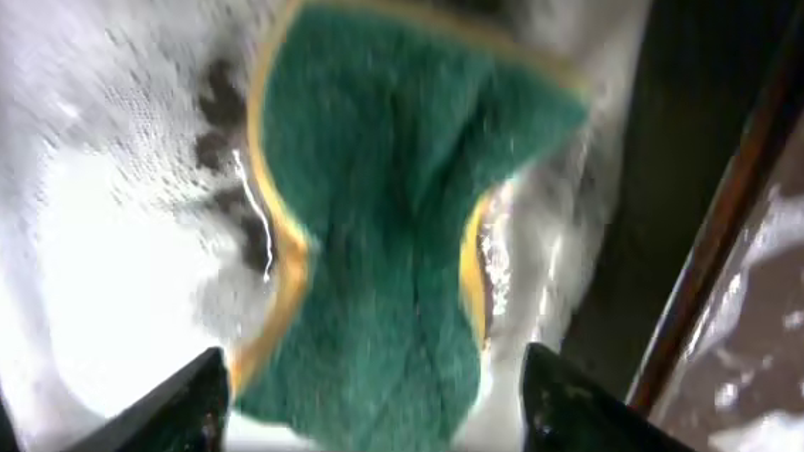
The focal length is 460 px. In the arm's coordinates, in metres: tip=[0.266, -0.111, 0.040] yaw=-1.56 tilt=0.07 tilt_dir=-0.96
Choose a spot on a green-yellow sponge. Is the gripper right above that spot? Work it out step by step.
Green-yellow sponge: at (392, 221)
Where the gripper would land: (372, 314)
Error right in the picture ≈ 0.004 m
Error up in the picture ≈ 0.023 m
Picture right, in the arm's axes = (cos(yaw), sin(yaw)) = (cos(-1.56), sin(-1.56)) = (0.011, -1.000)
Picture up, in the arm's axes = (-sin(yaw), cos(yaw)) = (1.000, 0.011)
Move = error right × picture right + error up × picture up = 0.004 × (0.011, -1.000) + 0.023 × (1.000, 0.011) = (0.023, -0.004) m
Goal = tip + move = (0.266, -0.111) + (0.023, -0.004) = (0.289, -0.115) m
Length of the move = √(0.023² + (-0.004)²) = 0.023 m
Lined up (within 0.02 m)? 0.023 ≥ 0.02, so no
